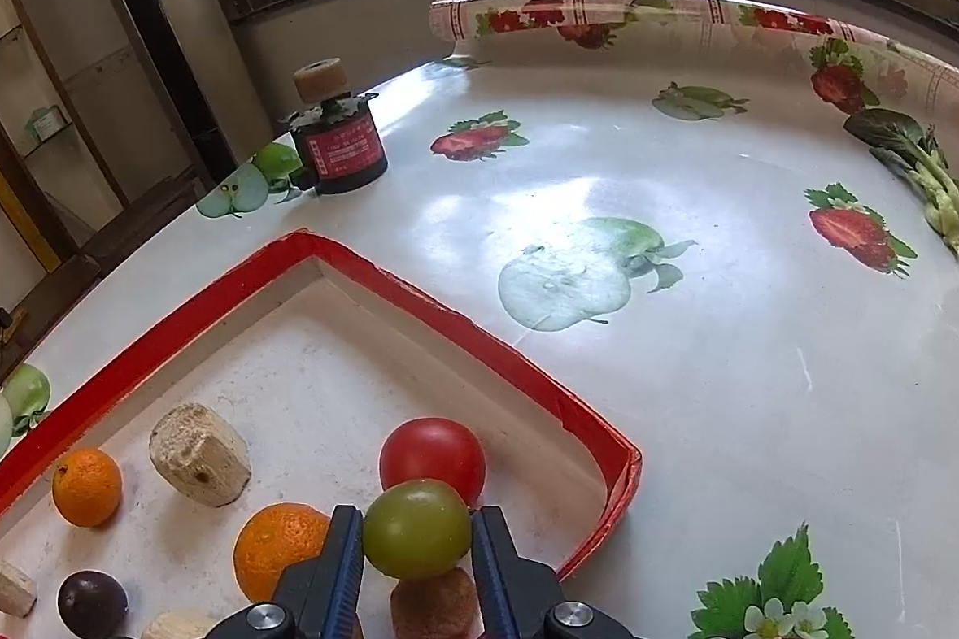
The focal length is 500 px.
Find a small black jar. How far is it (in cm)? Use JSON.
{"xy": [338, 150], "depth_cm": 30.5}
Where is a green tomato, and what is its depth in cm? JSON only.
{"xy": [417, 529], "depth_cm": 11.2}
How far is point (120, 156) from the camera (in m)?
1.604
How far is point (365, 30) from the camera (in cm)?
132.3
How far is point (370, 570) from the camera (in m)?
0.150
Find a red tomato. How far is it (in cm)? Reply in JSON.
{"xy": [430, 456], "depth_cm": 14.1}
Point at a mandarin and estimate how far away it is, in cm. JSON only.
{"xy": [281, 549], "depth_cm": 13.0}
